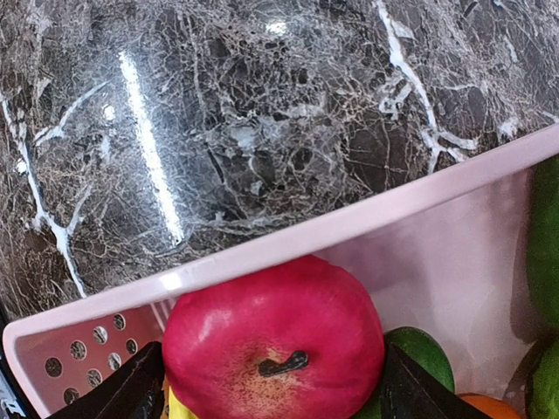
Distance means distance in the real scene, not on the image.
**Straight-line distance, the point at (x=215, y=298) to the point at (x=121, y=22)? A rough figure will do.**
16 centimetres

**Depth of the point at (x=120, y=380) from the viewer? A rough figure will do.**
About 7 centimetres from the camera.

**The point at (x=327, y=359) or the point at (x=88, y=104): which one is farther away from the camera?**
The point at (x=88, y=104) is the farther one.

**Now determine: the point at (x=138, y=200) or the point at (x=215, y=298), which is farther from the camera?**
My answer is the point at (x=138, y=200).

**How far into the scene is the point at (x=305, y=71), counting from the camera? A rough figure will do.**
The camera is 13 centimetres from the point at (x=305, y=71).

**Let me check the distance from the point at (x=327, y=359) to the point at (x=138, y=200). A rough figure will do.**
Close to 12 centimetres.

